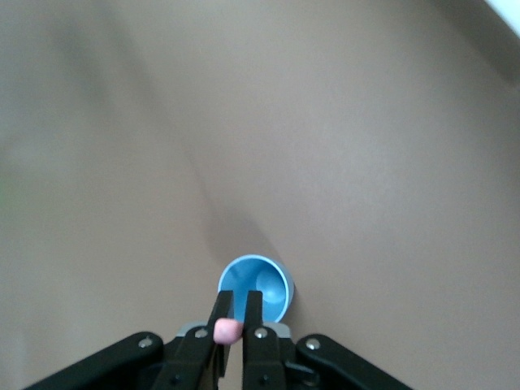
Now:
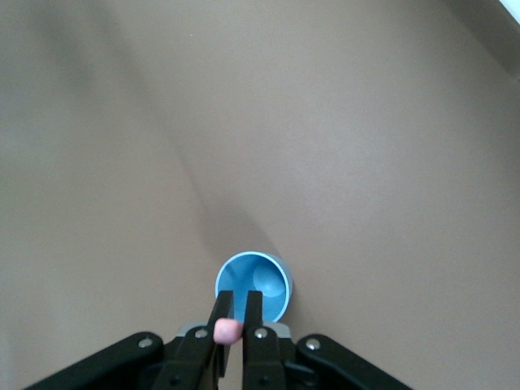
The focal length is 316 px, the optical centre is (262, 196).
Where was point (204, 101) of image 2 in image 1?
[212, 112]
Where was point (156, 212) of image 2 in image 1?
[164, 217]
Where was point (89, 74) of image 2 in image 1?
[105, 86]
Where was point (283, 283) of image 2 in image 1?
[283, 286]
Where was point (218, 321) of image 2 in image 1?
on the gripper
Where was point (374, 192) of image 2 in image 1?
[375, 199]
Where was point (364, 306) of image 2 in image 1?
[364, 312]
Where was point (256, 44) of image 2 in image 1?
[262, 57]
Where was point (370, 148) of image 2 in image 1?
[371, 157]
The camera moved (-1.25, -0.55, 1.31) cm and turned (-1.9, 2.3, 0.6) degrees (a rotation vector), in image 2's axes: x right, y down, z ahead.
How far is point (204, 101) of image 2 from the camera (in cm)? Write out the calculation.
Same point in image 1: (212, 112)
Lens distortion: small
With the camera's turn undone = (212, 112) rotated by (1.9, -2.3, -0.6) degrees = (197, 101)
Disparity in x = 197 - 204 = -7 px, too small to triangulate
Depth by eye ≈ 47.1 cm
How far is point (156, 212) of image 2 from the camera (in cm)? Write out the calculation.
Same point in image 1: (164, 217)
Lens distortion: small
With the camera's turn undone = (164, 217) rotated by (1.9, -2.3, -0.6) degrees = (150, 208)
Disparity in x = 150 - 156 = -6 px, too small to triangulate
Depth by eye ≈ 46.4 cm
